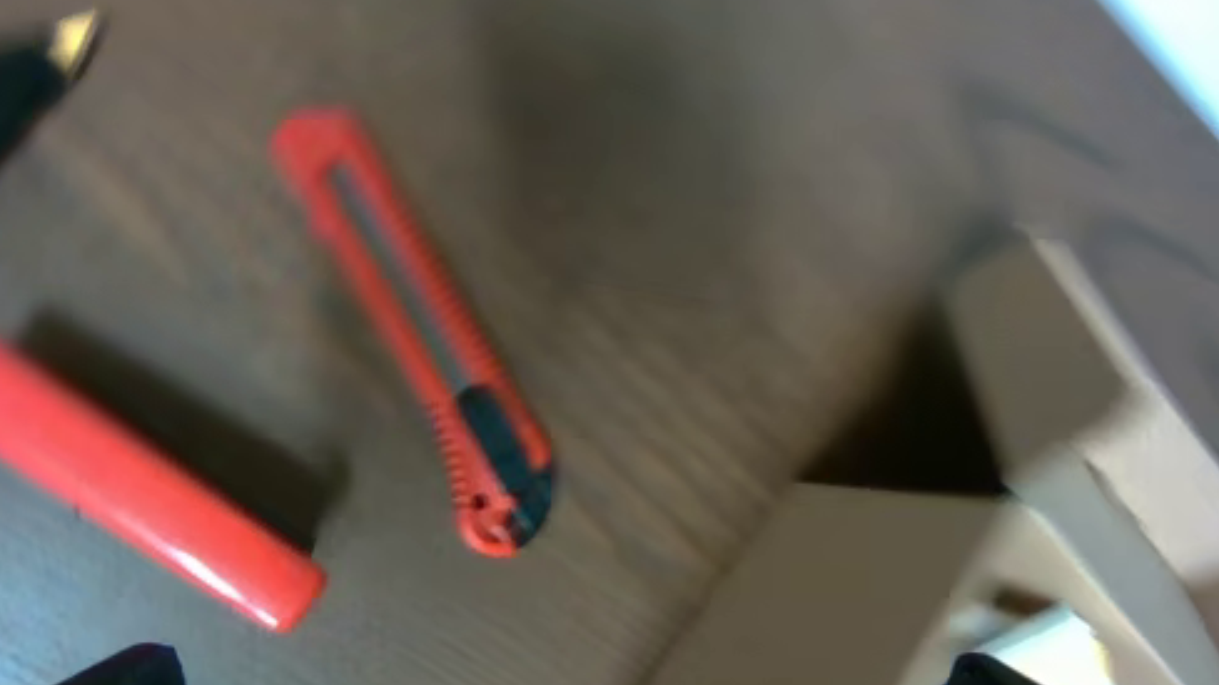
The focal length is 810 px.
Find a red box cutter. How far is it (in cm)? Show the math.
Pixel: (487, 429)
Endpoints: (316, 109), (530, 540)
Apparent size = √((530 - 316)² + (540 - 109)²) = 481 px
Physical size ≈ 14.8 cm
Depth = focal length × physical size / apparent size = 810 × 14.8 / 481 = 24.9 cm
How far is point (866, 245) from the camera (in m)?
0.326
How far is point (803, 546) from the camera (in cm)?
27.2
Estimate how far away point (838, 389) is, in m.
0.320
